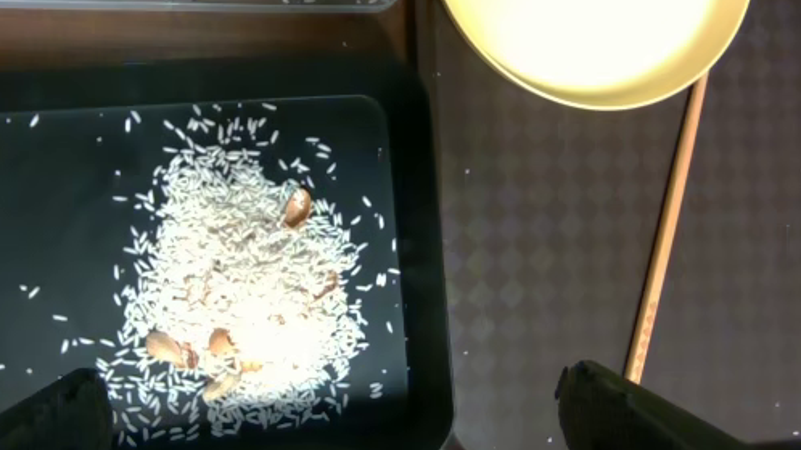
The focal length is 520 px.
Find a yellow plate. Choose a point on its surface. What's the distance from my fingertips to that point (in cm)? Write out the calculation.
Where the fingertips would meet: at (325, 393), depth ≈ 9.5 cm
Yellow plate: at (595, 4), depth ≈ 28.7 cm
Ahead = object depth - fingertip depth = 28.7 - 9.5 = 19.2 cm
Right of the fingertips ≈ 14.8 cm
Down from the fingertips ≈ -14.7 cm
Straight-line distance = √(ahead² + right² + down²) = √(19.2² + 14.8² + (-14.7)²) = 28.4 cm
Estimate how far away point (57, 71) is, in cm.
22.5
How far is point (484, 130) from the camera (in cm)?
27.8
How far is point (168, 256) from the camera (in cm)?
25.4
